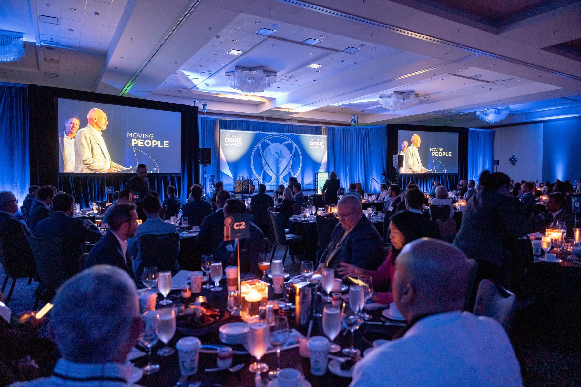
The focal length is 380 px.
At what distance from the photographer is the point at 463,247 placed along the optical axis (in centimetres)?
334

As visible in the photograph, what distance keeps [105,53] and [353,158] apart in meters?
11.7

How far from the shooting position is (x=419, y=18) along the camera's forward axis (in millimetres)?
5832

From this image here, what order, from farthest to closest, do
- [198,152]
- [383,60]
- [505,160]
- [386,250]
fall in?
[505,160] → [198,152] → [383,60] → [386,250]

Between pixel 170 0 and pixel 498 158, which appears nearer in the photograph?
pixel 170 0

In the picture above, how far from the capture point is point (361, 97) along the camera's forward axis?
497 inches

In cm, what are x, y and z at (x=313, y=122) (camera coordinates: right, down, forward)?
(103, -317, 1684)

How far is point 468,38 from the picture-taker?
671cm

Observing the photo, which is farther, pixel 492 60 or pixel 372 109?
pixel 372 109

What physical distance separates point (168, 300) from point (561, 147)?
1903 centimetres

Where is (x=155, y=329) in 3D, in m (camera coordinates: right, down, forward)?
(-0.56, 0.56, 1.56)

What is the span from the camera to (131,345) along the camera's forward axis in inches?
39.4

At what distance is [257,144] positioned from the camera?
15234 mm

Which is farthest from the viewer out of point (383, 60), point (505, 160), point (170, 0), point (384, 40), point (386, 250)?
point (505, 160)

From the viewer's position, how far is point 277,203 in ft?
31.4

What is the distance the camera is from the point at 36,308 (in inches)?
161

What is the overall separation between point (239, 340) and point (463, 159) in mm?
18041

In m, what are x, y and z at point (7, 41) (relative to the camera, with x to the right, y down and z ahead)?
(-5.60, -3.00, 7.46)

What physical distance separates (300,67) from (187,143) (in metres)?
4.16

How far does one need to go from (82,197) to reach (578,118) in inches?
742

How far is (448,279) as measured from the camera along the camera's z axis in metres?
1.13

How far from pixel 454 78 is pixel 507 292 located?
10236 millimetres

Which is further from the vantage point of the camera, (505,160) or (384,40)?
(505,160)
